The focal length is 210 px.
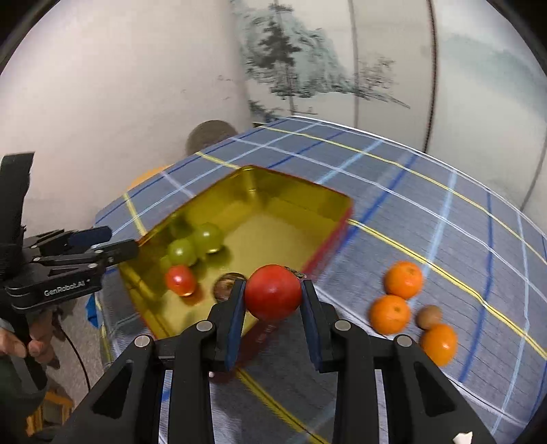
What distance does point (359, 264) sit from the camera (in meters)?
0.218

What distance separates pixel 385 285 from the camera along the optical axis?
0.601ft

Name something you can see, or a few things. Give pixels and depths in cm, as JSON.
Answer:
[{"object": "small brown nut-like fruit", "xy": [428, 317], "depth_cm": 14.1}, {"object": "small red tomato", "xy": [180, 279], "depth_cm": 20.0}, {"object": "glossy red tomato", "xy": [274, 291], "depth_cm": 10.0}]

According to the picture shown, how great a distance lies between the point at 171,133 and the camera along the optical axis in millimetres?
1355

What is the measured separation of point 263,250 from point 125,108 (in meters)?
1.567

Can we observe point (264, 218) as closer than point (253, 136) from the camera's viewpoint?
Yes

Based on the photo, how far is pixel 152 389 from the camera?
48mm

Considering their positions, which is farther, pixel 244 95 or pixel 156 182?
pixel 244 95

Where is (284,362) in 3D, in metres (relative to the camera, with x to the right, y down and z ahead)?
(0.011, 0.113, 0.157)

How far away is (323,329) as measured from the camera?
75mm

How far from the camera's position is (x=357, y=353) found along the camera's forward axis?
0.059m

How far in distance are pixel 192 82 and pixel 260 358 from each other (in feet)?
5.761

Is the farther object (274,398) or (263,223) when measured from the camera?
(263,223)

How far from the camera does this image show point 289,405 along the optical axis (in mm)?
128

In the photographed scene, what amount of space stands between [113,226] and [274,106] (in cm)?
144.0

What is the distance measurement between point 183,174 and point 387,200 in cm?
41.2

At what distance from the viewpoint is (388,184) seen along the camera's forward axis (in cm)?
31.6

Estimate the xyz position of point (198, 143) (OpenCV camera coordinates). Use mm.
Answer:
(-568, -688, 1460)
